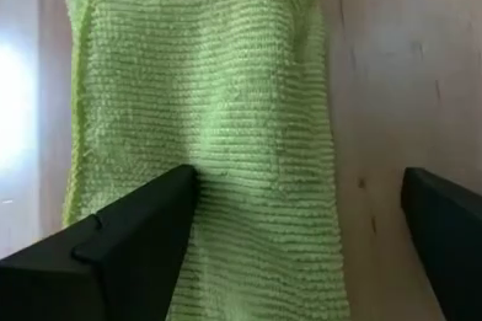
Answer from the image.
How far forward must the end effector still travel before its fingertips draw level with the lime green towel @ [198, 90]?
9 millimetres.

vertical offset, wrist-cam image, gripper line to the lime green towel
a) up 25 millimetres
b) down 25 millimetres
a

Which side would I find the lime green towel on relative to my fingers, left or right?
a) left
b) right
a

